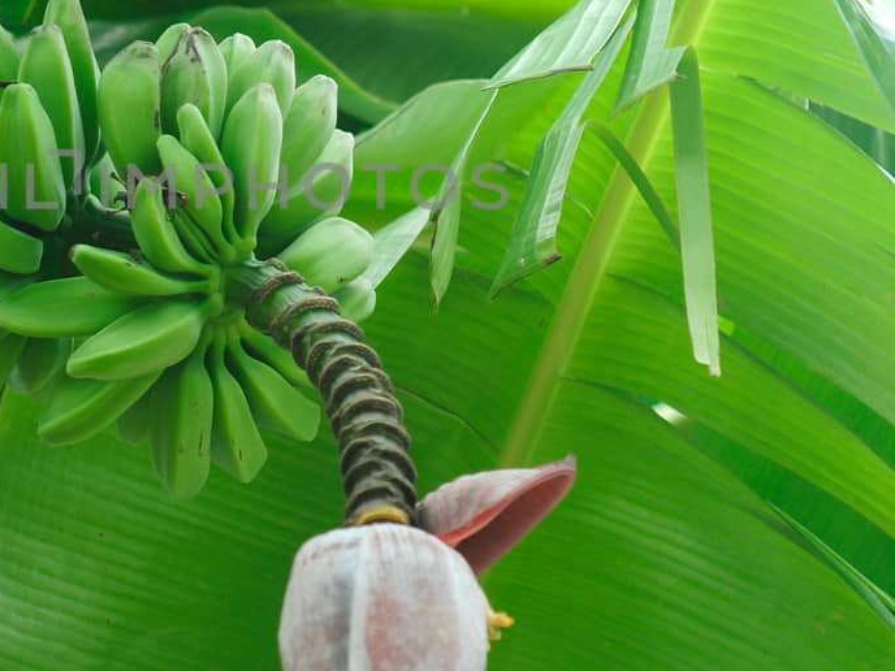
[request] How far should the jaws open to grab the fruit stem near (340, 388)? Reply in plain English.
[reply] I'd estimate 0.04 meters.
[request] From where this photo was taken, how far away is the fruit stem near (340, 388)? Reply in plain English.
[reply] The depth is 1.30 meters.
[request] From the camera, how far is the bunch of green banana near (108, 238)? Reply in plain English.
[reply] 1.65 meters from the camera.
